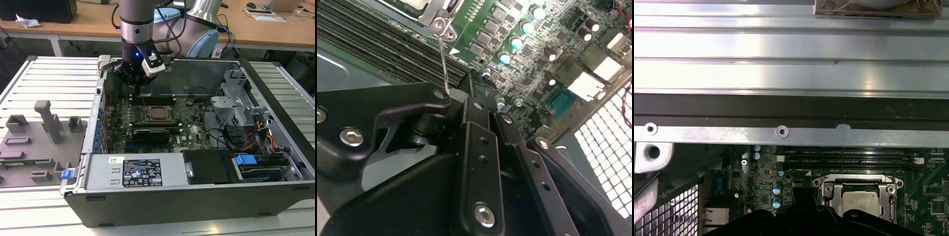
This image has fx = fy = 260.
**how far away is pixel (x=592, y=173) from the camera in this shot
I need it in centimeters. Reply in plain English.**
In camera coordinates, pixel (x=592, y=173) has a depth of 18.0cm.

**Give me the range from the camera to the green motherboard at pixel (x=538, y=36). I need it in centimeters. Reply in plain English.**
Looking through the camera, the green motherboard at pixel (x=538, y=36) is about 20.0cm away.

**Please tell me the depth of pixel (x=503, y=167) as seen from the camera. I need it in centimeters. Reply in plain English.**
The distance between the lens and pixel (x=503, y=167) is 10.2cm.

**For the log: distance between the green motherboard at pixel (x=538, y=36) and pixel (x=611, y=47)? I need it in centimeters. Reply in plain English.**
As the crow flies, the green motherboard at pixel (x=538, y=36) to pixel (x=611, y=47) is 5.2cm.

**Which has the larger distance to the camera, pixel (x=369, y=106) or pixel (x=553, y=51)? Reply in plain English.**
Of pixel (x=369, y=106) and pixel (x=553, y=51), the one sitting further away is pixel (x=553, y=51).

**How far away does pixel (x=567, y=145) sit from the point where this was shot? I need it in centimeters. Reply in plain English.**
The camera sees pixel (x=567, y=145) at a depth of 21.0cm.

**the camera and pixel (x=611, y=47) more than 9.2cm apart?**
yes

**How far is pixel (x=592, y=173) away from pixel (x=553, y=51)? I need it in centimeters. Reply in plain English.**
Taking depth into account, pixel (x=592, y=173) and pixel (x=553, y=51) are 9.5cm apart.

